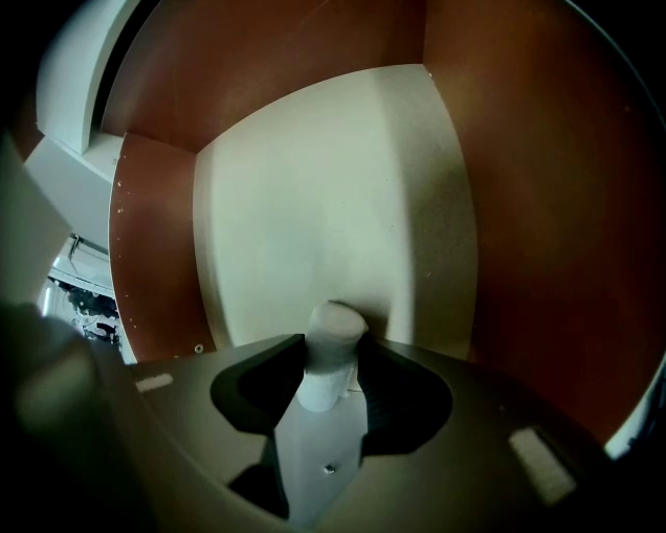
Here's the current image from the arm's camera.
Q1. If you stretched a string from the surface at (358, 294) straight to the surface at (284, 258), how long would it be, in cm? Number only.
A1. 6.3

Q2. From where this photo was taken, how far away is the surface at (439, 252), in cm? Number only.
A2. 8.7

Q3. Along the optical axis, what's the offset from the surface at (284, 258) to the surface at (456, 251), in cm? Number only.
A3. -3.6

